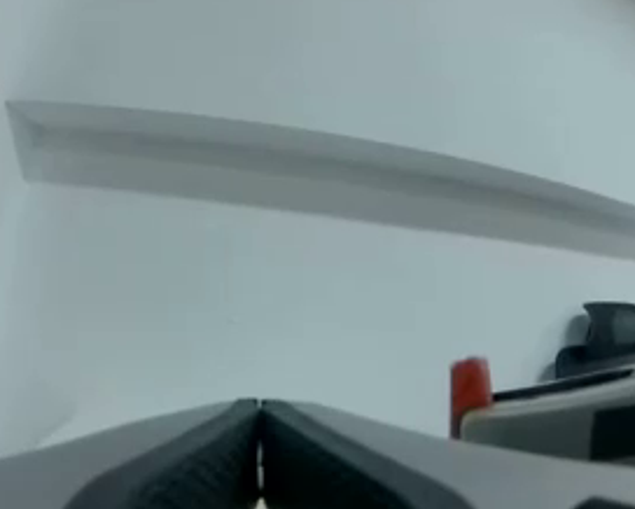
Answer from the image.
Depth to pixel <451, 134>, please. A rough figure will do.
83 centimetres
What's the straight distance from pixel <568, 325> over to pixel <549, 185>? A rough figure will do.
48 centimetres
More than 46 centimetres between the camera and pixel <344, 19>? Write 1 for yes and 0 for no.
1
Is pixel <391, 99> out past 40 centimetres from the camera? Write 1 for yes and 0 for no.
1
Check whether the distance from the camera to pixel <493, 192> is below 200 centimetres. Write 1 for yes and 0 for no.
1
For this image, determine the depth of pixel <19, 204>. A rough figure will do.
69 centimetres
